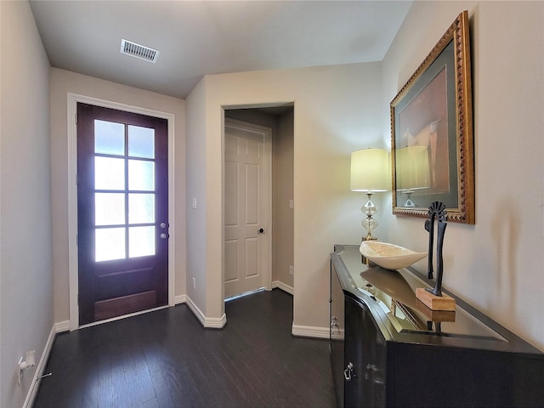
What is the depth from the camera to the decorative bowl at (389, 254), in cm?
112.2
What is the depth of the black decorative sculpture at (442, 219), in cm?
77.1
